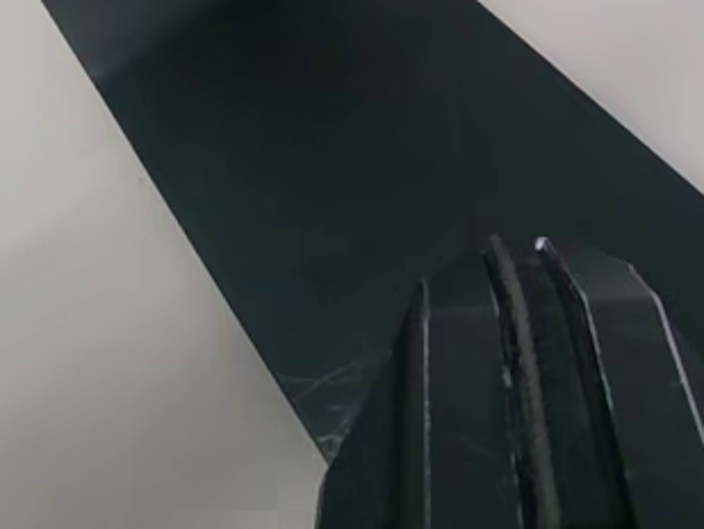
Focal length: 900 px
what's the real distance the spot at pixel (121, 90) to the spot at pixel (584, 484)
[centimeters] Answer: 9.8
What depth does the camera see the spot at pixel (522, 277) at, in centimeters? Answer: 8.1
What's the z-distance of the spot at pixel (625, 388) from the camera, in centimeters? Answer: 6.5
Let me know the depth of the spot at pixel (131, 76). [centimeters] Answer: 13.4
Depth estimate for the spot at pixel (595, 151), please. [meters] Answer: 0.115
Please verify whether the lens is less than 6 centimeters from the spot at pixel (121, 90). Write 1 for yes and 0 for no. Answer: 0
